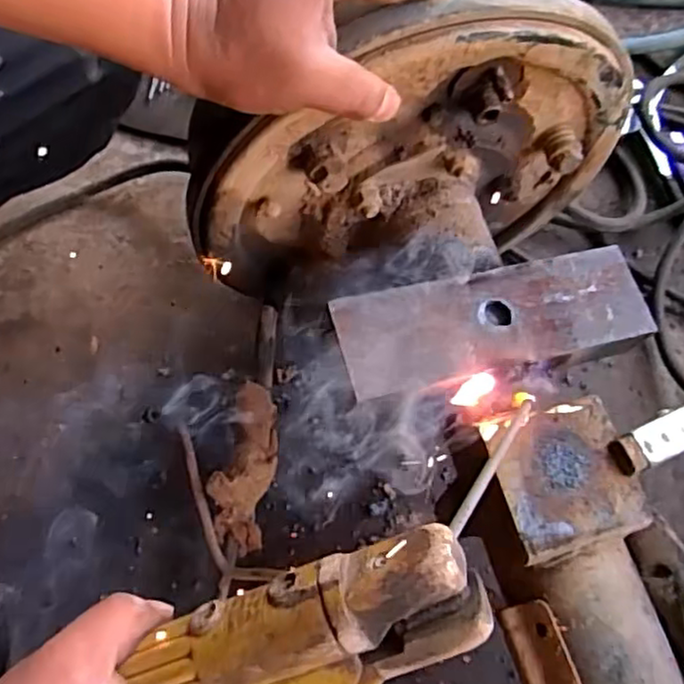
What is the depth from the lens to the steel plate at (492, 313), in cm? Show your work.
Opposite edges: (342, 354), (642, 295)
Actual size across the line of sight ≈ 18.4 cm
Size in the image = √((642 − 342)² + (354 − 295)²) = 306 px
Focal length ≈ 680 px
Depth = focal length × actual size ÷ size in the image = 680 × 18.4 ÷ 306 = 40.9 cm
